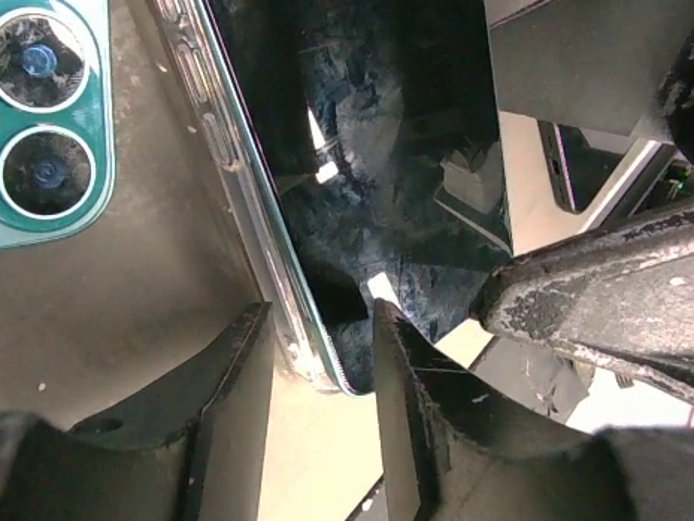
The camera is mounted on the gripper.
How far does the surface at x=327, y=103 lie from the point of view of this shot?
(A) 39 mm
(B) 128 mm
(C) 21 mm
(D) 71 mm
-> B
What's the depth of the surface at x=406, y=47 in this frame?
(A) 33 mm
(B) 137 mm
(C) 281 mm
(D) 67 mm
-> B
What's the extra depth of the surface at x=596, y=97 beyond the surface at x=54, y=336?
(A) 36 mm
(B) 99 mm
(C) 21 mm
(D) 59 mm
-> D
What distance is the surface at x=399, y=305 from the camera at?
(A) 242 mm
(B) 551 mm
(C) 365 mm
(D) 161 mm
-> D
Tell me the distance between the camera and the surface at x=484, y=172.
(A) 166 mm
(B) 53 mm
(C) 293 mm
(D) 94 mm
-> A
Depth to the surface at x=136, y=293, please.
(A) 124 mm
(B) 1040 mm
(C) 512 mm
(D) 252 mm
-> A
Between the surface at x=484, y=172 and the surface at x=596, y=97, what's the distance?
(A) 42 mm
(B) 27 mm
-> A
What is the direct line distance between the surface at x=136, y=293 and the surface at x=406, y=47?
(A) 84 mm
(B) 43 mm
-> A
